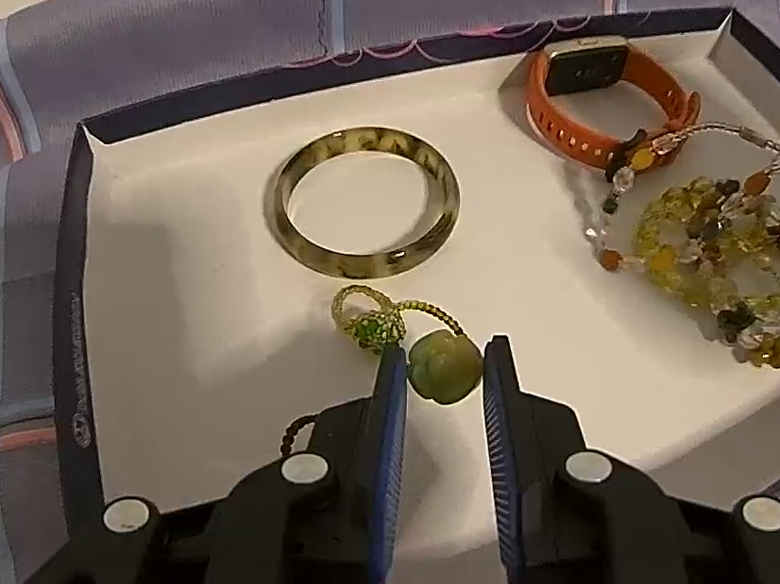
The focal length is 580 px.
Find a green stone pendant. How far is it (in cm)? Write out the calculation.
Pixel: (446, 366)
Endpoints: (417, 393), (470, 340)
Size in pixels = √((470 − 417)² + (393 − 340)²) = 75 px
Real size ≈ 1.7 cm
Distance from the camera = focal length × real size / size in pixels = 580 × 1.7 / 75 = 13.1 cm
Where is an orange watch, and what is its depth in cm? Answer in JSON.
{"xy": [587, 64], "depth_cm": 23.1}
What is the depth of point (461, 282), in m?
0.18
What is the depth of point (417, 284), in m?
0.18
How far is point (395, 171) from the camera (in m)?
0.21
